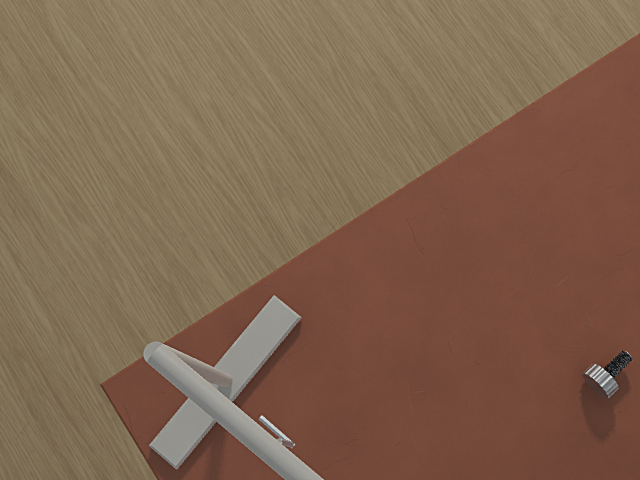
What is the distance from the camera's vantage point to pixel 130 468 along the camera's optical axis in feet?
4.294

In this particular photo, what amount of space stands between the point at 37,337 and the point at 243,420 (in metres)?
1.046

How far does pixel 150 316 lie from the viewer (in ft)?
4.447

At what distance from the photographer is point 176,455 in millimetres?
697

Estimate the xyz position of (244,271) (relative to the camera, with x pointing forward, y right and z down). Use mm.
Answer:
(1370, -121, 50)

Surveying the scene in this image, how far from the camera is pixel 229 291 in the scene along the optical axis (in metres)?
1.364

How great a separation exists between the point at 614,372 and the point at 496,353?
0.315 feet

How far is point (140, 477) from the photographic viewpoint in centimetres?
130.6

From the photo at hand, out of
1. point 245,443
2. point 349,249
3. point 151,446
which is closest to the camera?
point 245,443

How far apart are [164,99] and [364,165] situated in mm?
351

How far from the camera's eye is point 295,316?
2.361 feet

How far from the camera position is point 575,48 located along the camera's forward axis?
1449mm

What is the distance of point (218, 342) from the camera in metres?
0.727

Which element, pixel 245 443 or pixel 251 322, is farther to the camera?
pixel 251 322

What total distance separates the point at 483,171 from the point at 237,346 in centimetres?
26.4

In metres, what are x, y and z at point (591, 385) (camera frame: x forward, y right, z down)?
(0.714, 0.226, 0.121)

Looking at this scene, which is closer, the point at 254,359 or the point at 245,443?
the point at 245,443

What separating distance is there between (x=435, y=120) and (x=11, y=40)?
28.61 inches

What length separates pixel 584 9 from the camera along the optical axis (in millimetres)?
1463

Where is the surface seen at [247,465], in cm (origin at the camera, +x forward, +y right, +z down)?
(70.7, -6.0, 18.6)

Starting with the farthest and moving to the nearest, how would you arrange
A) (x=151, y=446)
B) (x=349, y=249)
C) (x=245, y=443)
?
(x=349, y=249)
(x=151, y=446)
(x=245, y=443)

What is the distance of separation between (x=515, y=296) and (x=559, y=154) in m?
0.135
